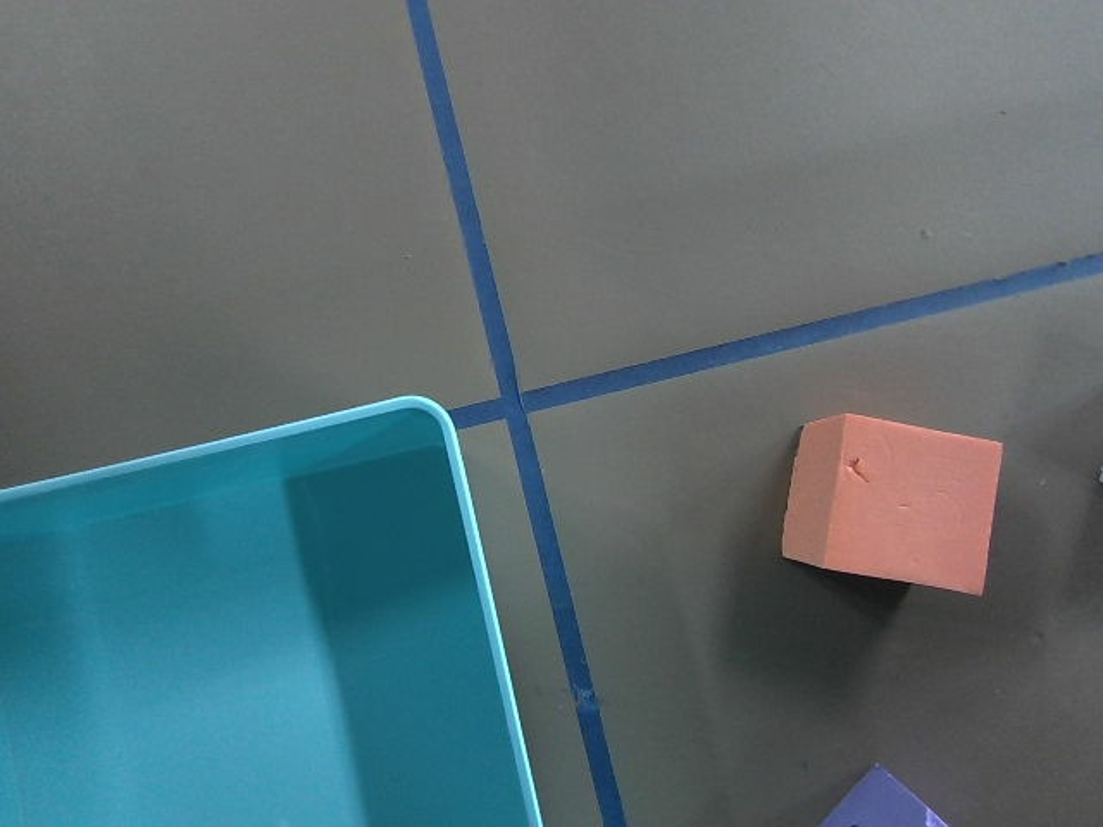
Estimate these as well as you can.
Not the length, the width: how wide is the orange cube? Reply in plain English.
Just about 3.1 inches.

